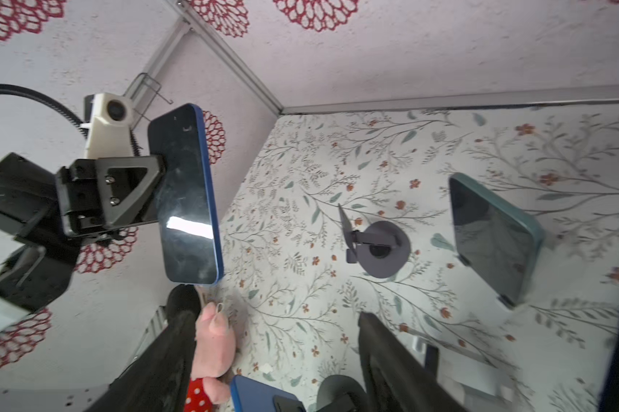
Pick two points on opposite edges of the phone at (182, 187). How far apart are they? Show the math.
True size ≈ 14.5 cm
Endpoints: (172, 111), (196, 284)
Size in the image = √((196 - 172)² + (284 - 111)²) = 175 px
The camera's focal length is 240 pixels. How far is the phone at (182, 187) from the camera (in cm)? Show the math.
Depth = focal length × true size / size in the image = 240 × 14.5 / 175 = 19.9 cm
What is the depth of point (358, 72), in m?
0.53
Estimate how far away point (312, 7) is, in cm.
45.7
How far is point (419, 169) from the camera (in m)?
0.41
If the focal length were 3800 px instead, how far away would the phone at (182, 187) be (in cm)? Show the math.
Depth = focal length × true size / size in the image = 3800 × 14.5 / 175 = 314.9 cm
